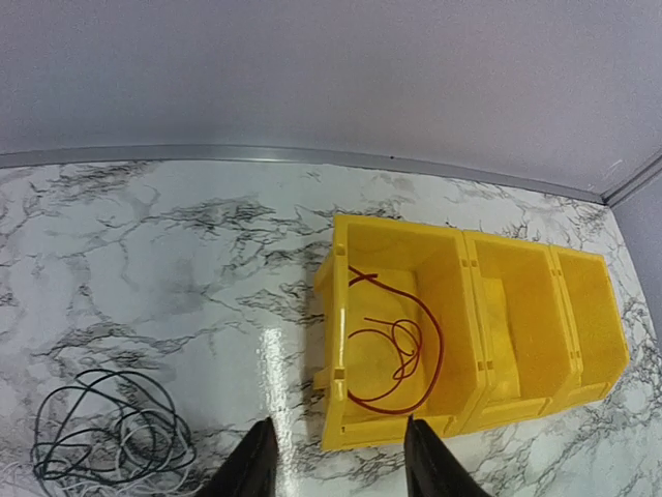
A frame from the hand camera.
- What's the camera depth reading for point (269,434)? Give it in millimeters. Tell me briefly.
- About 92 millimeters from the camera.
- depth of point (82,188)
Give it in millimeters. Tell me briefly.
- 298 millimeters from the camera.
- If I'm looking through this camera, how far away is point (104,177)? Give it in millimeters. Tell me briefly.
- Somewhere near 312 millimeters.
